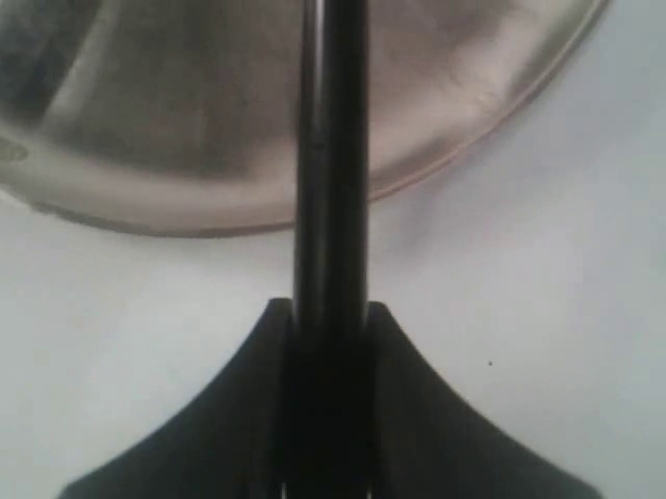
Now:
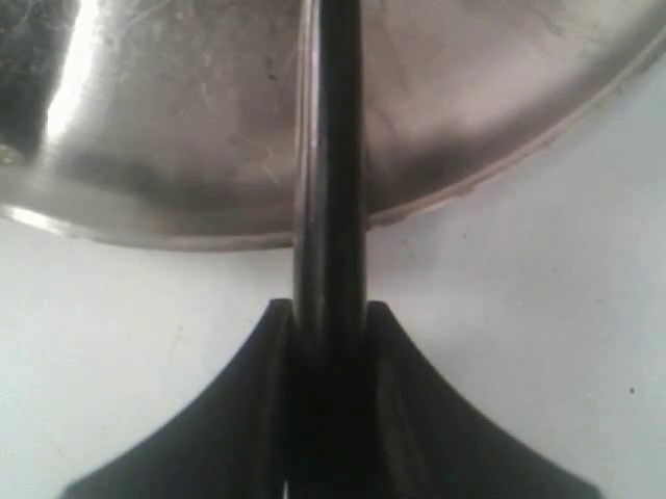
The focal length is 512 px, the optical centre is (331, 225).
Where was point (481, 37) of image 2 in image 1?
[392, 89]
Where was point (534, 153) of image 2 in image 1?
[429, 179]
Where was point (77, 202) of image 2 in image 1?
[56, 196]
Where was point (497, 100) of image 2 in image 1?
[403, 137]
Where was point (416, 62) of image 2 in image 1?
hidden
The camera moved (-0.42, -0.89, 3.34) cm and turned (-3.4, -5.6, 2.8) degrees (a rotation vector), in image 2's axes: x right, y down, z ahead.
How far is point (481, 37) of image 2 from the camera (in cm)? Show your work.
In image 1: (392, 89)
Lens distortion: small
Corrected for the turn = (392, 89) rotated by (3.4, 5.6, -2.8) degrees = (437, 49)
Shift in x = 437 - 481 = -44 px
Pixels from centre = 437 - 331 = 106 px
Depth = (focal length · move right - pixels from centre · move ahead) / shift = (512 · (-0.42) - 106 · 3.34) / (-44) = (-215.04 - 354.04) / (-44) = -569.08 / (-44) = 12.9 cm
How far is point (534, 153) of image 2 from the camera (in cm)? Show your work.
In image 1: (429, 179)
Lens distortion: small
Corrected for the turn = (429, 179) rotated by (3.4, 5.6, -2.8) degrees = (480, 141)
Shift in x = 480 - 534 = -54 px
Pixels from centre = 480 - 331 = 149 px
Depth = (focal length · move right - pixels from centre · move ahead) / shift = (512 · (-0.42) - 149 · 3.34) / (-54) = (-215.04 - 497.66) / (-54) = -712.7 / (-54) = 13.2 cm
